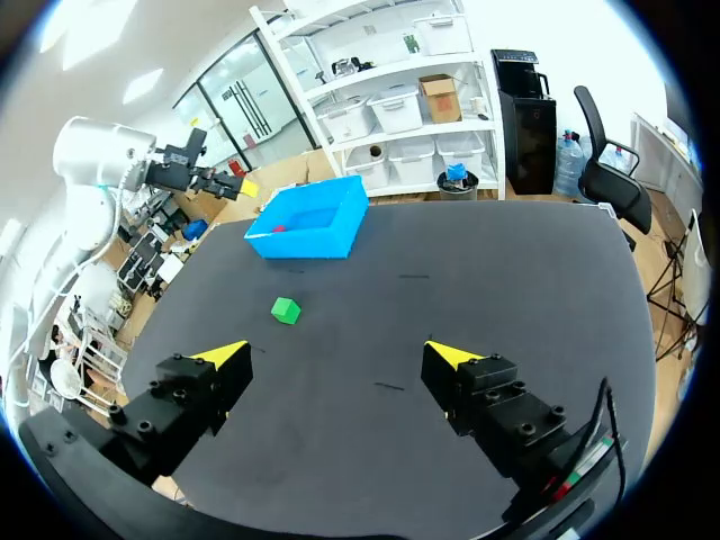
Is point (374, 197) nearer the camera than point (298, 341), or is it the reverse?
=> point (298, 341)
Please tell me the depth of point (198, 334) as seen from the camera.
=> 0.429 m
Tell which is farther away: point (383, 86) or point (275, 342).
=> point (383, 86)
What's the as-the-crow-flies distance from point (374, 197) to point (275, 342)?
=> 1.563 m
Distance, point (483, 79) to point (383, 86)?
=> 0.737 m
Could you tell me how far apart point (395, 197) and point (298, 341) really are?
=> 1.525 m
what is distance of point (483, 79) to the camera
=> 1.009 m
